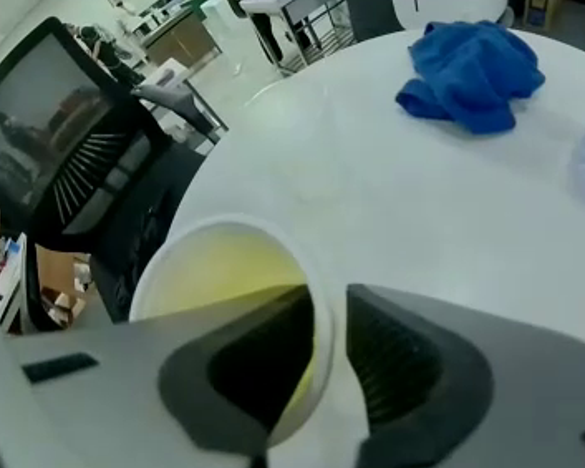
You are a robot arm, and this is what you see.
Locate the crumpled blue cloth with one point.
(471, 77)
